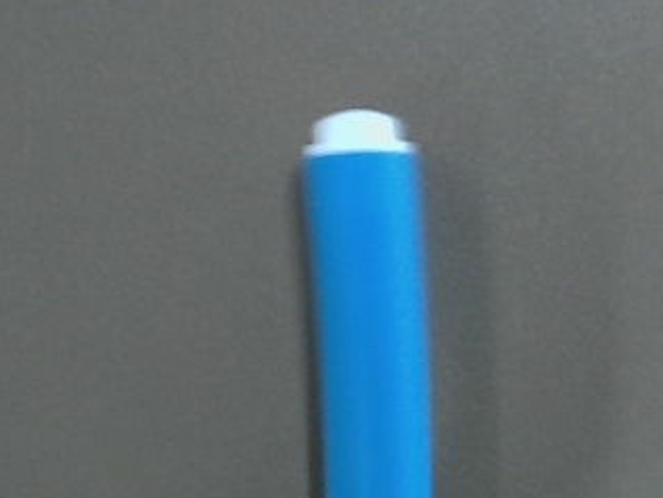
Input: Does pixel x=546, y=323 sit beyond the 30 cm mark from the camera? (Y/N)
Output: N
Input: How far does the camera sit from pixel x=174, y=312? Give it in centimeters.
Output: around 14.9 cm
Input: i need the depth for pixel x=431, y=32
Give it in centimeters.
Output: around 15.0 cm
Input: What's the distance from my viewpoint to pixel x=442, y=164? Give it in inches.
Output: around 5.9 in
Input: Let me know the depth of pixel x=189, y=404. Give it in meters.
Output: around 0.149 m
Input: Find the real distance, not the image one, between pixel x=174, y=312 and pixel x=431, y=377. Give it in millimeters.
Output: around 41 mm
